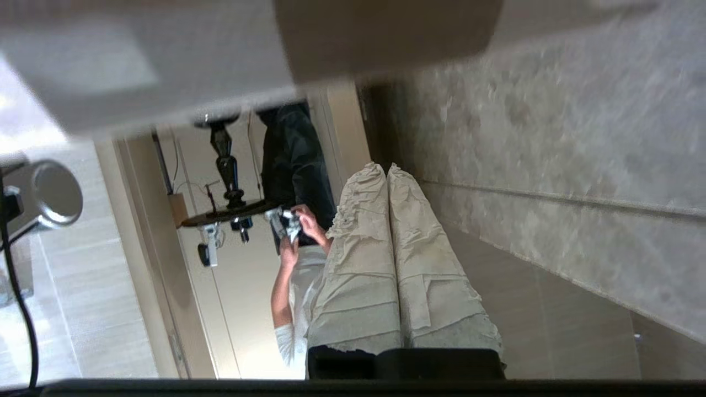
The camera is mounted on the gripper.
the point at 600,91 depth estimate: 0.6 feet
the point at 140,174 depth (from camera): 4.5 feet
the point at 654,78 distance from lens: 0.5 feet
the point at 459,86 / the point at 102,357 distance: 4.9 feet
lens-to-point at 459,86 distance: 1.2 feet
